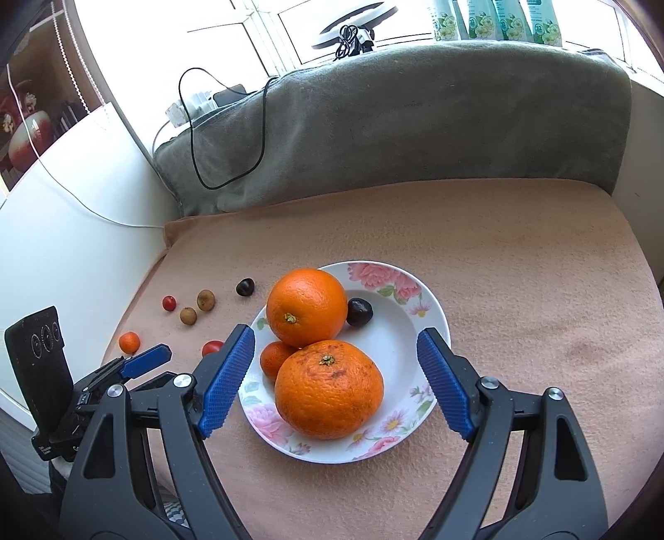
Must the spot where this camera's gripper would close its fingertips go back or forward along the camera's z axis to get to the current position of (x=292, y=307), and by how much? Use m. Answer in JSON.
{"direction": "forward", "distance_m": 0.046}

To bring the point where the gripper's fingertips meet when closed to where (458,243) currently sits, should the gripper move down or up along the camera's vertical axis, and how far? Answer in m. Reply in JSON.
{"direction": "up", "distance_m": 0.058}

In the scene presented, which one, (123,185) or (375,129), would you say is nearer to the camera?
(375,129)

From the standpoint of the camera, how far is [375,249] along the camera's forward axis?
288mm

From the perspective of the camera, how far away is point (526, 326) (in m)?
0.163

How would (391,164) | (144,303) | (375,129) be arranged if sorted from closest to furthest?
(375,129), (391,164), (144,303)

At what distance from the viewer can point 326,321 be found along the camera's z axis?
181 millimetres

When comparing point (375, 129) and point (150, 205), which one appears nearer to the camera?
point (375, 129)

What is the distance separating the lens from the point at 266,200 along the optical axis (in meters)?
0.395

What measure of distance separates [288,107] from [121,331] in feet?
1.687

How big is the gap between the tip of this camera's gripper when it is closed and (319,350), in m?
0.043

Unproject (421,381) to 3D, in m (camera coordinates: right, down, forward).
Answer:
(0.061, 0.082, 0.157)

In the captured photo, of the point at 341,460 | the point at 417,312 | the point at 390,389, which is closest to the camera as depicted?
the point at 341,460

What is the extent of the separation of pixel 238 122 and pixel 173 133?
25.3 cm

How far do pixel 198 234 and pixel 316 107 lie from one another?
1.226ft

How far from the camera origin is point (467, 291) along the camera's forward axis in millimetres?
210

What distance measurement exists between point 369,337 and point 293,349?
0.066 metres

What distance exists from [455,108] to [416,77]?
0.055 metres

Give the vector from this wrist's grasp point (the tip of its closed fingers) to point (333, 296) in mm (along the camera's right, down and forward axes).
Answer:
(-1, -12, 60)

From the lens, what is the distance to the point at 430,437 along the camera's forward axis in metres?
0.141

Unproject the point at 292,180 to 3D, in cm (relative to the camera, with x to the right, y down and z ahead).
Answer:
(-5.8, -11.8, 34.6)

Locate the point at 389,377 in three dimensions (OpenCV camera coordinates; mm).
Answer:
(44, 89, 182)

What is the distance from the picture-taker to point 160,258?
49.3 cm

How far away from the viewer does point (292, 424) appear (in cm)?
14.1

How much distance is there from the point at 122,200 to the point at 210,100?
28.1 cm

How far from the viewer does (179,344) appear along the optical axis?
299 mm

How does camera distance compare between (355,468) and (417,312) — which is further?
(417,312)
